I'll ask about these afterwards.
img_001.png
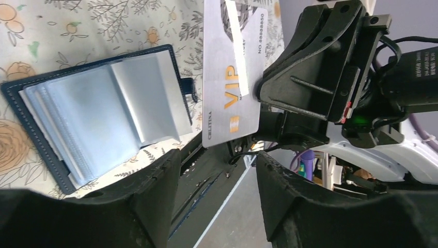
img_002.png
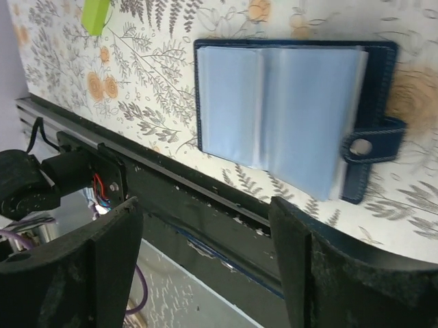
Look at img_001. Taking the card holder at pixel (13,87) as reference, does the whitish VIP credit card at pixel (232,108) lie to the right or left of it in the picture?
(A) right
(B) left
A
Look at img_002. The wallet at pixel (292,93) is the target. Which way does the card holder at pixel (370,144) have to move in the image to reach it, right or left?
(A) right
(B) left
B
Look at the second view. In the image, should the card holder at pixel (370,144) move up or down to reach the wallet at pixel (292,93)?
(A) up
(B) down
A
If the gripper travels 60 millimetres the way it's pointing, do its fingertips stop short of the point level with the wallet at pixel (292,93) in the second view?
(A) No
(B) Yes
B
